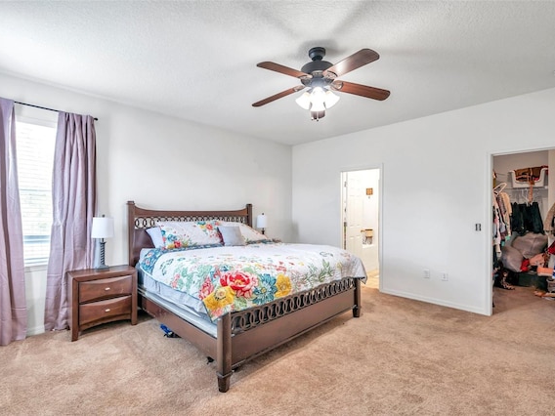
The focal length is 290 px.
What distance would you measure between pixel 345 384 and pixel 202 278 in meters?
1.36

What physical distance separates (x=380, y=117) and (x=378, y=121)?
7.5 inches

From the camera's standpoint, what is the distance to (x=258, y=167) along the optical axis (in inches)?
216

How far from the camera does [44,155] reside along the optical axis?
317 cm

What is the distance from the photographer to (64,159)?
3190mm

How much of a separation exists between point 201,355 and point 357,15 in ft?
9.87

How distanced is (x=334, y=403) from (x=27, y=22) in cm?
349

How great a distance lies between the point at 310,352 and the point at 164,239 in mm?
2131

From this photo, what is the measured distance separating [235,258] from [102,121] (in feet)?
8.14

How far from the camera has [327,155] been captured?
5.49m

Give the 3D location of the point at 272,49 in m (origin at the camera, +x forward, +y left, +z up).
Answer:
(2.45, 0.05, 1.34)

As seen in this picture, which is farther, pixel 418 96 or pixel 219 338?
pixel 418 96

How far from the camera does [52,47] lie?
2423 millimetres

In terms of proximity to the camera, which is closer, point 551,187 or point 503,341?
point 503,341

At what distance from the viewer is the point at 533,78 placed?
3.05m

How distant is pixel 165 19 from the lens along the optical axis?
2061 millimetres

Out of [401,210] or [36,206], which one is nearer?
[36,206]

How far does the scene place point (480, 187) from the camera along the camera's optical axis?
3784 millimetres

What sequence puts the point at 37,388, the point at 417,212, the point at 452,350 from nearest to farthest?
the point at 37,388 < the point at 452,350 < the point at 417,212

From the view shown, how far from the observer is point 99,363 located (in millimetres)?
2462

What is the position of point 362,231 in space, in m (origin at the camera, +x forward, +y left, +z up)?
(6.03, -1.76, -0.49)

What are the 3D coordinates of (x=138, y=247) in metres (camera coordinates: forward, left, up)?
(3.70, 1.79, -0.51)

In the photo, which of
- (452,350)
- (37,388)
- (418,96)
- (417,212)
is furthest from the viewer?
(417,212)
